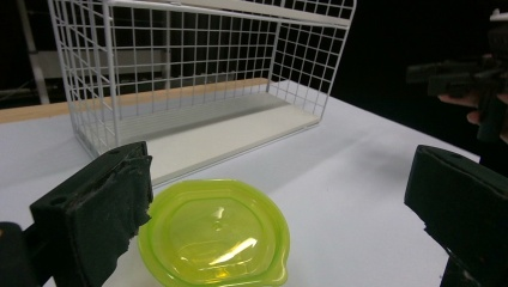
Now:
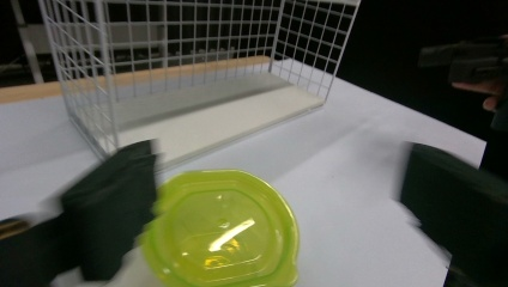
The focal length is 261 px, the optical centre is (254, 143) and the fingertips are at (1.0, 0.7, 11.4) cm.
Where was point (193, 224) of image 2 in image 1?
[189, 229]
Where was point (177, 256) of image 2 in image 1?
[174, 258]
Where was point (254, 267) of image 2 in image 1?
[247, 268]
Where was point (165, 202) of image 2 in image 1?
[162, 209]
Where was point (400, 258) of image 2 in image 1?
[395, 262]
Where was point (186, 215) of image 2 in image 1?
[182, 221]
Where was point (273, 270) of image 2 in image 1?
[264, 271]
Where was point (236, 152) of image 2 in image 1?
[233, 166]
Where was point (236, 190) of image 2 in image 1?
[231, 198]
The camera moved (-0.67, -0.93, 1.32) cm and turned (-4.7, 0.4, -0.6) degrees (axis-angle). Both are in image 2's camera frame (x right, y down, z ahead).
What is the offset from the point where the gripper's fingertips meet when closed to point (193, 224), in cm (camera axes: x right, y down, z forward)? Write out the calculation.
Match in image 1: (189, 229)
Lens distortion: small
With the camera's turn undone = (189, 229) rotated by (4.7, -0.4, 0.6) degrees = (188, 205)
Disparity in y = 205 − 224 = -19 px
Pixels from centre = 205 − 143 = 62 px
Depth = (focal length × move down − pixels from centre × move ahead) ÷ disparity = (261 × (-0.93) − 62 × 1.32) ÷ (-19) = (-242.73 − 81.84) ÷ (-19) = -324.57 ÷ (-19) = 17.1 cm
Right of the camera = (x − centre x) × depth ÷ focal length = (193 − 254) × 17.1 ÷ 261 = -4.0 cm
Down from the camera = (y − centre y) × depth ÷ focal length = (224 − 143) × 17.1 ÷ 261 = 5.3 cm
From the fingertips = (right, down, depth) − fingertips = (-4.0, 5.3, 17.1) − (1.0, 0.7, 11.4) = (-5.0, 4.6, 5.7) cm
If I closed now, would that point be between the fingertips? no
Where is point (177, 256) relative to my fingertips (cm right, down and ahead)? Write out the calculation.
Match in image 1: (174, 258)
Lens distortion: small
With the camera's turn undone = (174, 258) rotated by (4.7, -0.4, 0.6) degrees = (174, 233)
Disparity in y = 233 − 256 = -23 px
Pixels from centre = 233 − 143 = 90 px
Depth = (focal length × move down − pixels from centre × move ahead) ÷ disparity = (261 × (-0.93) − 90 × 1.32) ÷ (-23) = (-242.73 − 118.8) ÷ (-23) = -361.53 ÷ (-23) = 15.7 cm
Right of the camera = (x − centre x) × depth ÷ focal length = (177 − 254) × 15.7 ÷ 261 = -4.6 cm
Down from the camera = (y − centre y) × depth ÷ focal length = (256 − 143) × 15.7 ÷ 261 = 6.8 cm
From the fingertips = (right, down, depth) − fingertips = (-4.6, 6.8, 15.7) − (1.0, 0.7, 11.4) = (-5.6, 6.1, 4.3) cm
If I closed now, would that point be between the fingertips? no
